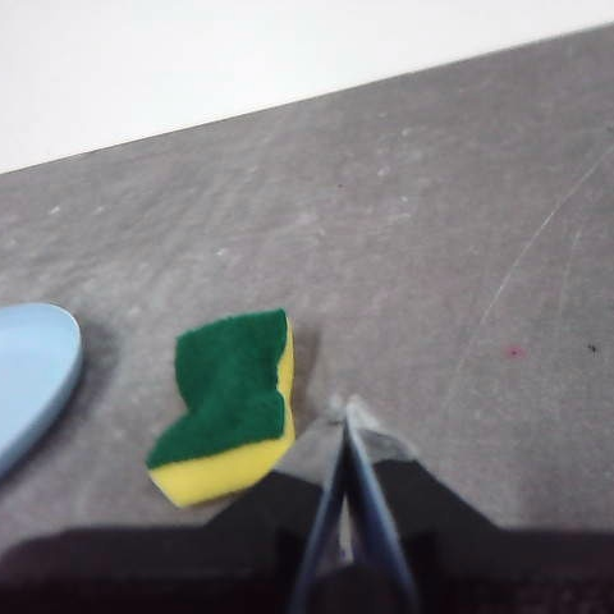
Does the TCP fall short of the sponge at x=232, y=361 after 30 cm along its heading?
no

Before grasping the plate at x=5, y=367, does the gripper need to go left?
yes

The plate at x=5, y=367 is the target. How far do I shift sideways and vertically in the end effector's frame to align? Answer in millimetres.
To center the plate at x=5, y=367 on the tool axis, the gripper moves 247 mm to the left and 122 mm down.

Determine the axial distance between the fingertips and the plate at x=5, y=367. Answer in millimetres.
261 mm or so.

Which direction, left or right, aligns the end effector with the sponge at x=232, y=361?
Left, that's it.

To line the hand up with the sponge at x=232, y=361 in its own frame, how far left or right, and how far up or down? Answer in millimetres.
You'd move 60 mm to the left and 64 mm down.

